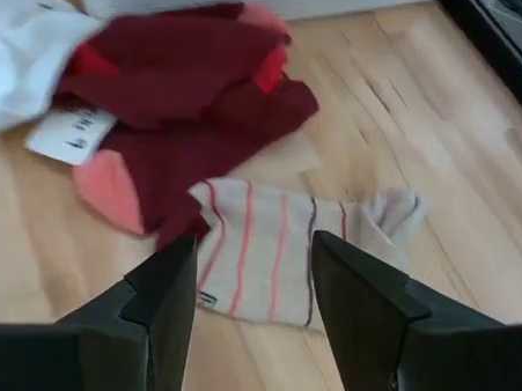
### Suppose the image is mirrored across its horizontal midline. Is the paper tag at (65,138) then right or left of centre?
Left

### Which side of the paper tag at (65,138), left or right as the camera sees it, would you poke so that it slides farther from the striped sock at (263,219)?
Right

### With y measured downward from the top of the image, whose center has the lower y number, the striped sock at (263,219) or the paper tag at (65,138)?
The paper tag

